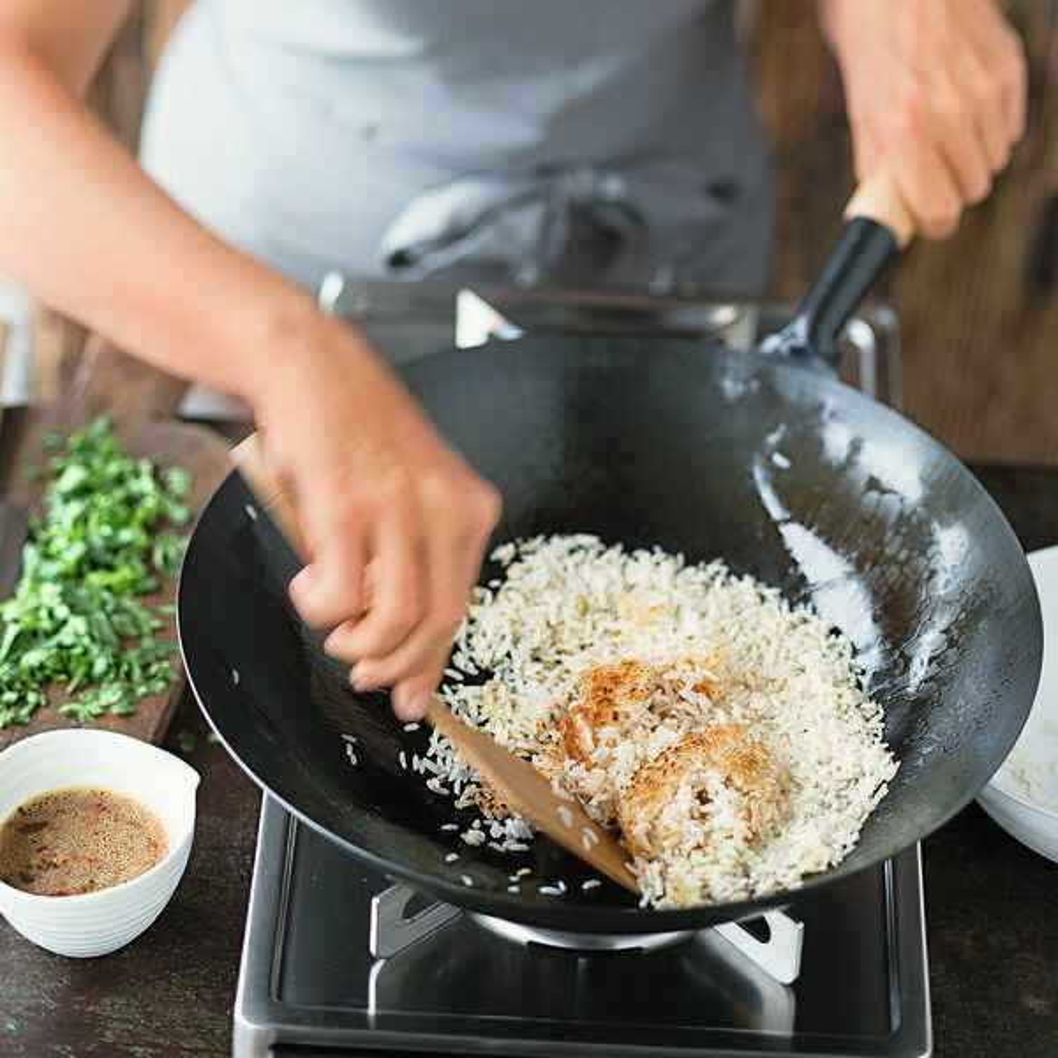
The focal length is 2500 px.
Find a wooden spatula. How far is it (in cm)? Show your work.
Pixel: (461, 734)
Endpoints: (231, 455), (630, 889)
Size in pixels = sqrt((630 - 231)**2 + (889 - 455)**2) = 590 px
Real size ~ 22.7 cm
Depth = focal length * real size / size in pixels = 2500 * 22.7 / 590 = 96.2 cm
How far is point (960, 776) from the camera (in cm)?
94.8
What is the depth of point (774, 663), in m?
1.060
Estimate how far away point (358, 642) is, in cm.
89.8
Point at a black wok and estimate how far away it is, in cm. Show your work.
Pixel: (686, 496)
Endpoints: (193, 679), (997, 510)
Size in pixels = sqrt((997 - 193)**2 + (679 - 510)**2) = 822 px
Real size ~ 35.9 cm
Depth = focal length * real size / size in pixels = 2500 * 35.9 / 822 = 109.2 cm
